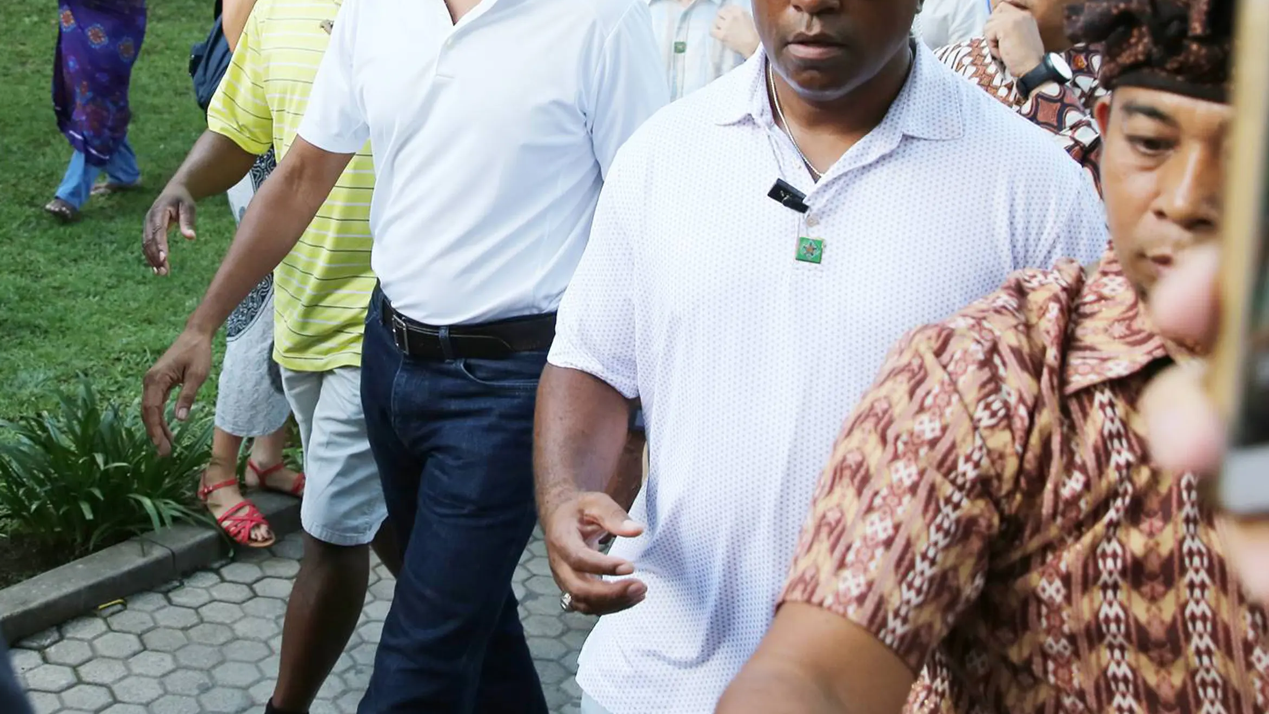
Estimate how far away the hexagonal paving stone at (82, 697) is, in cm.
469.9
